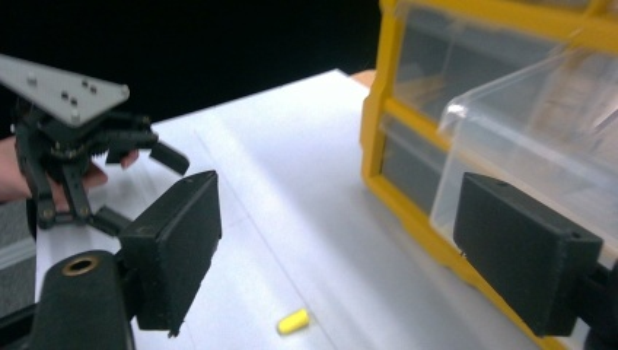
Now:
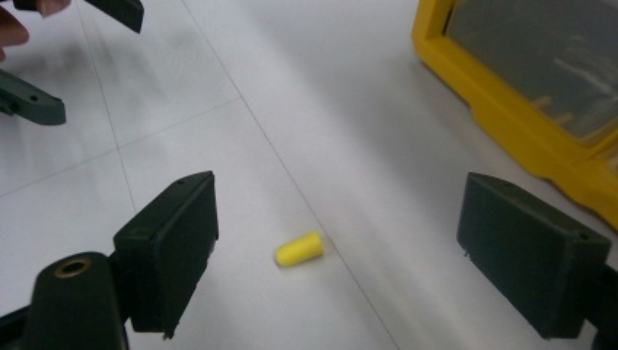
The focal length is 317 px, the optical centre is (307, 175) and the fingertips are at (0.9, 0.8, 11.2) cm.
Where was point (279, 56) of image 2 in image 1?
[273, 186]
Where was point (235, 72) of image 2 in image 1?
[243, 198]
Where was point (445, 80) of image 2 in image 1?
[384, 203]
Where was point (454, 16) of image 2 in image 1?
[385, 163]
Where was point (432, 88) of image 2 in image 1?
[376, 207]
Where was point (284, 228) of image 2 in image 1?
[282, 308]
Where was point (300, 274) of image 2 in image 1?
[294, 339]
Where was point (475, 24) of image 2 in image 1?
[400, 166]
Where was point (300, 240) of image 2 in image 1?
[293, 315]
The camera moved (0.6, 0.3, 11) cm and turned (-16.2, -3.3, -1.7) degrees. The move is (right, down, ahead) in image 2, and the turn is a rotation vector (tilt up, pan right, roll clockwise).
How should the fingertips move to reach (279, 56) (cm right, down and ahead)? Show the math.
In image 1: (273, 186)
Lens distortion: small
With the camera's turn undone = (273, 186) rotated by (16.2, 3.3, 1.7) degrees = (292, 94)
Disparity in y = 94 - 56 = 38 px
Pixels from centre = 94 - 175 = -81 px
Depth = (focal length * move down - pixels from centre * move ahead) / disparity = (317 * 0.3 - (-81) * 11) / 38 = (95.1 - (-891)) / 38 = 986.1 / 38 = 25.9 cm
Right of the camera = (x - centre x) * depth / focal length = (279 - 307) * 25.9 / 317 = -2.3 cm
Down from the camera = (y - centre y) * depth / focal length = (56 - 175) * 25.9 / 317 = -9.7 cm
From the fingertips = (right, down, depth) - fingertips = (-2.3, -9.7, 25.9) - (0.9, 0.8, 11.2) = (-3.2, -10.5, 14.7) cm
Would closing now pinch that exact spot? no
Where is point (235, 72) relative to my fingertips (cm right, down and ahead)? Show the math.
In image 1: (243, 198)
Lens distortion: small
With the camera's turn undone = (243, 198) rotated by (16.2, 3.3, 1.7) degrees = (261, 106)
Disparity in y = 106 - 72 = 34 px
Pixels from centre = 106 - 175 = -69 px
Depth = (focal length * move down - pixels from centre * move ahead) / disparity = (317 * 0.3 - (-69) * 11) / 34 = (95.1 - (-759)) / 34 = 854.1 / 34 = 25.1 cm
Right of the camera = (x - centre x) * depth / focal length = (235 - 307) * 25.1 / 317 = -5.7 cm
Down from the camera = (y - centre y) * depth / focal length = (72 - 175) * 25.1 / 317 = -8.2 cm
From the fingertips = (right, down, depth) - fingertips = (-5.7, -8.2, 25.1) - (0.9, 0.8, 11.2) = (-6.6, -9.0, 13.9) cm
Would closing now pinch that exact spot? no
